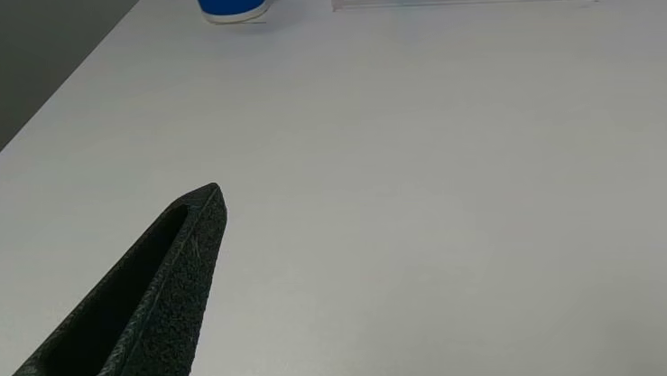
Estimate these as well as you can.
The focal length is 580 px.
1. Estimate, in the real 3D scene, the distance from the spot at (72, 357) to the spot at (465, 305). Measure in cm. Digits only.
20.2
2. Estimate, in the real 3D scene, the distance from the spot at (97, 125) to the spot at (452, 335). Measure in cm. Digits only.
30.4
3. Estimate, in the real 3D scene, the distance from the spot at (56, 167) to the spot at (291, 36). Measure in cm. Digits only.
21.1
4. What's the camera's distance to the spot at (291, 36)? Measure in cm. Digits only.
50.4
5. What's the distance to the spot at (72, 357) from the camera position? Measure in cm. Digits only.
8.3
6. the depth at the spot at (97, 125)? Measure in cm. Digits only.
43.3
